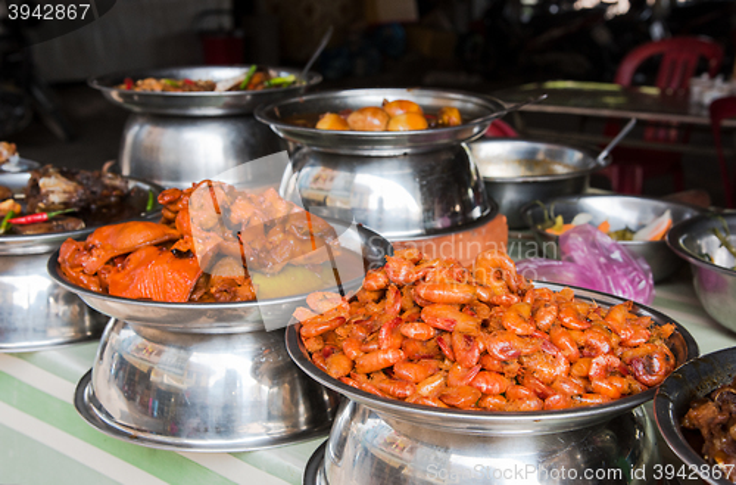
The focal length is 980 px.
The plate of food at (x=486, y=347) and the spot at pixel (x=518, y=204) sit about 524 mm from each other.
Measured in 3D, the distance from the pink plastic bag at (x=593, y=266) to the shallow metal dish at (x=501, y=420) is 402 mm.
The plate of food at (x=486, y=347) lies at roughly 665 mm from the camera.
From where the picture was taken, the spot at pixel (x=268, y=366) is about 780 mm away.
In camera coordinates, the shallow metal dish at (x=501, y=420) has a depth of 605 mm.
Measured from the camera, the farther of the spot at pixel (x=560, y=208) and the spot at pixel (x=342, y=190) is the spot at pixel (x=560, y=208).
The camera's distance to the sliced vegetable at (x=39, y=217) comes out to 983 mm.
